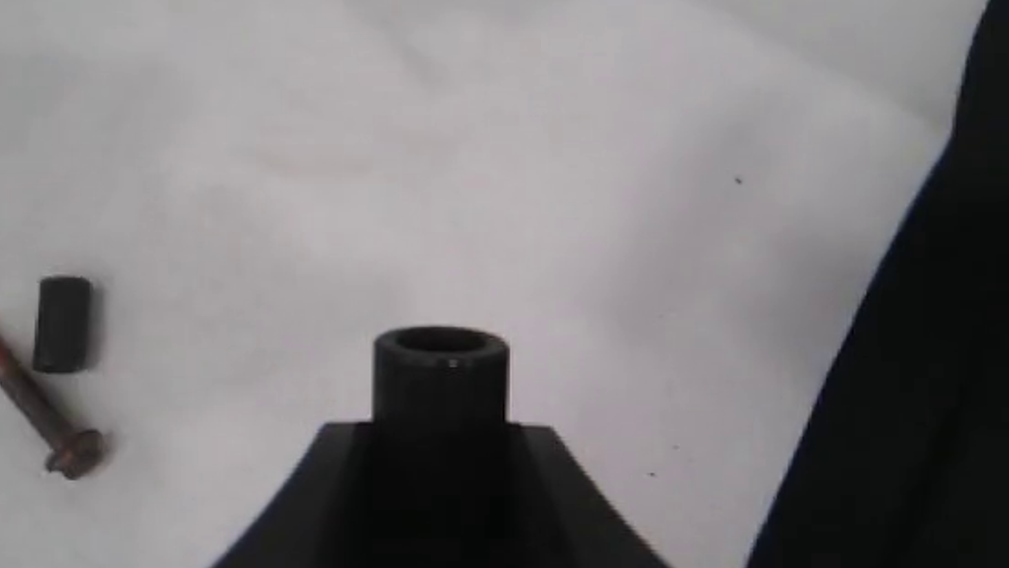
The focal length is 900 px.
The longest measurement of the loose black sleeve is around 3.4 centimeters.
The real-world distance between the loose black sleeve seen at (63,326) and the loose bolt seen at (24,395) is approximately 2.7 centimeters.
